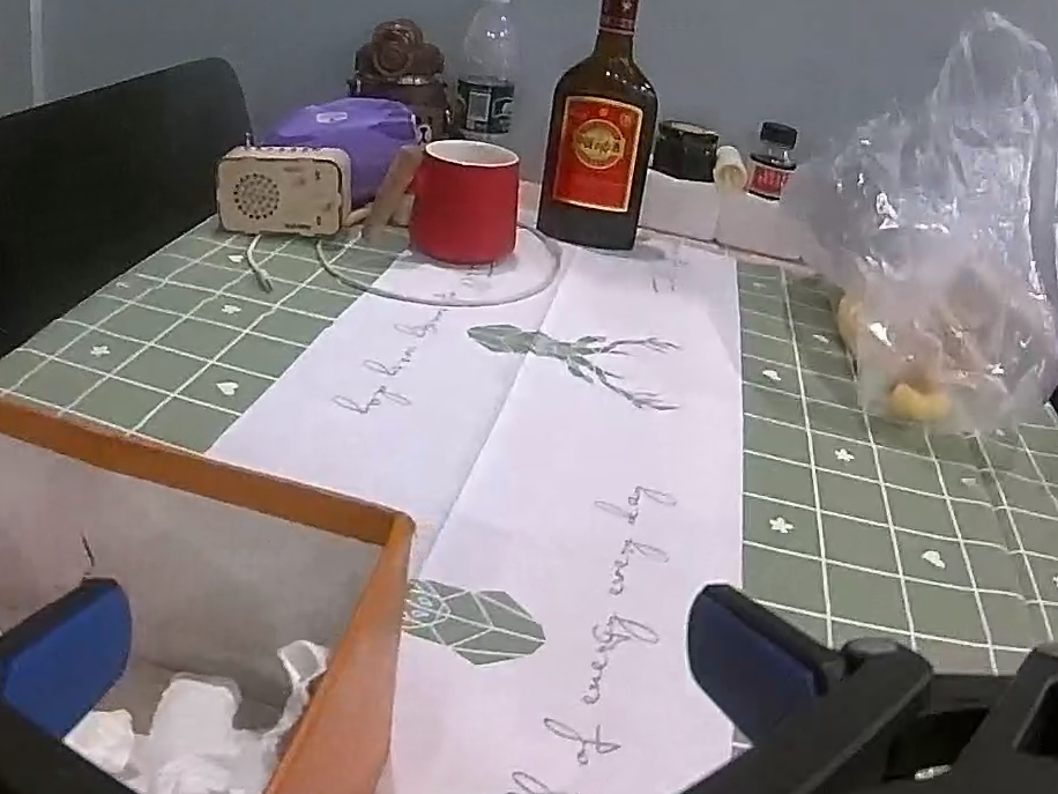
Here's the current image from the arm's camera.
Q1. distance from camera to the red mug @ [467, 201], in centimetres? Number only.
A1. 68.1

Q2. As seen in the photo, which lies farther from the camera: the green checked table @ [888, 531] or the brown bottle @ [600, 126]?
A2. brown bottle

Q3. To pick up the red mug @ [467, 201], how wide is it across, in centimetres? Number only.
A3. 8.4

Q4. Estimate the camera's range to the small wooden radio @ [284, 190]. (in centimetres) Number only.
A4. 71.5

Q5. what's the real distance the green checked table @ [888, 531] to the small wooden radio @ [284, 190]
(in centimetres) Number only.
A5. 53.1

